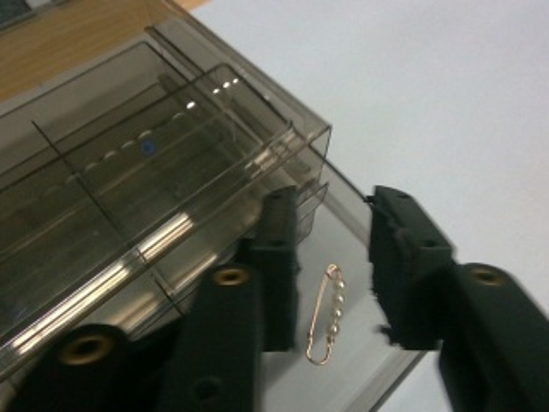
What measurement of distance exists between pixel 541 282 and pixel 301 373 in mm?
158

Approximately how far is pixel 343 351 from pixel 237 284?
0.504ft

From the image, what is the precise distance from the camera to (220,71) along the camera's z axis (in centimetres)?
16.7

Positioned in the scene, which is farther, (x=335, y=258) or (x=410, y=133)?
(x=410, y=133)

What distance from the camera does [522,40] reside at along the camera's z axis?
12.39 inches

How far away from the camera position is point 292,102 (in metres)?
0.147

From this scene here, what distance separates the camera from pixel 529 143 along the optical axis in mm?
265

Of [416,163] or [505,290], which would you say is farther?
[416,163]

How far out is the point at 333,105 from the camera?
0.281 metres

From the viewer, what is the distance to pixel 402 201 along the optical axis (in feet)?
0.310

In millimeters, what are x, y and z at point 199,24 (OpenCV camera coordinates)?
(-34, -83, 172)

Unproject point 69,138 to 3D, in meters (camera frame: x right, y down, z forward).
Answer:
(-0.115, -0.038, 0.218)

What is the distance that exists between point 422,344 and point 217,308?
4.6cm

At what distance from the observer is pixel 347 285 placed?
0.219m

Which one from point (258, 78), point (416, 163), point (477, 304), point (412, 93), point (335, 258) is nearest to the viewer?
point (477, 304)

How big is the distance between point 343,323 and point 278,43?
22.8 cm

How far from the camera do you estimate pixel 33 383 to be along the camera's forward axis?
0.055 m

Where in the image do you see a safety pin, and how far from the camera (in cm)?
[325,313], 21.3 cm
